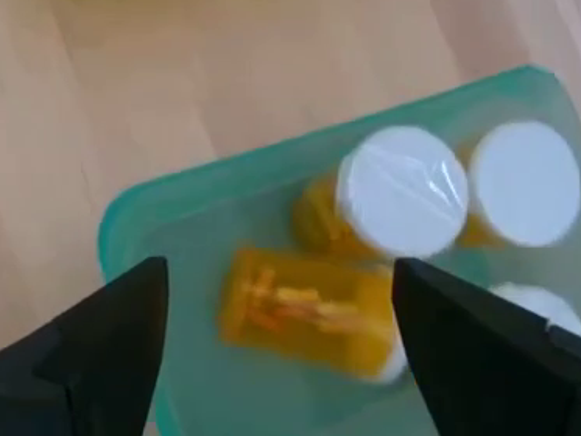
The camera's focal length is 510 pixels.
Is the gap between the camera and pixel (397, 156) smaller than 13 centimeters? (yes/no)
No.
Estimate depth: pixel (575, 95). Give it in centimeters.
30.5 centimeters.
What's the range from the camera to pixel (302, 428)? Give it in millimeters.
220 millimeters.
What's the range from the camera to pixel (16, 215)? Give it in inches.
7.5 inches.
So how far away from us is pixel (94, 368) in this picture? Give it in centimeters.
6.5 centimeters.
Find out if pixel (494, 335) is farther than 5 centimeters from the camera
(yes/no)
Yes.
